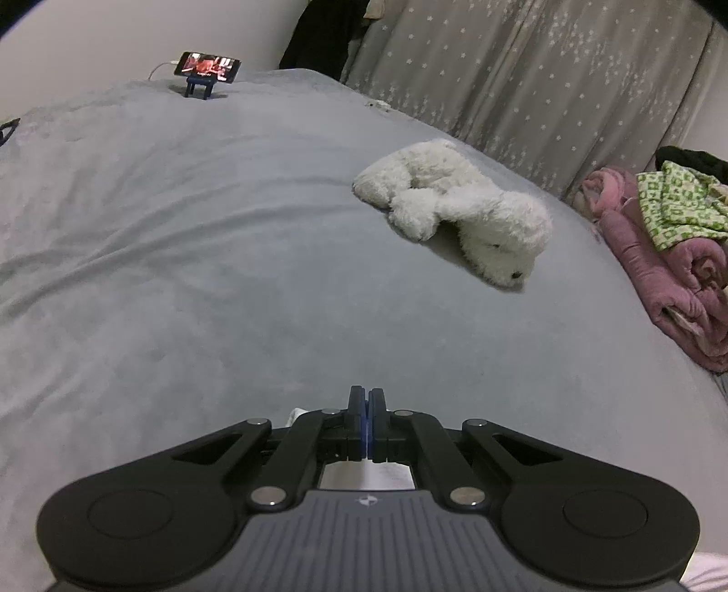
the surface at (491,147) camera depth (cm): 197.1
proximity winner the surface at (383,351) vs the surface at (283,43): surface at (383,351)
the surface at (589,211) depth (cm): 163.6
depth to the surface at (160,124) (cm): 43.3
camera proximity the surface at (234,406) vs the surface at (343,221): surface at (234,406)
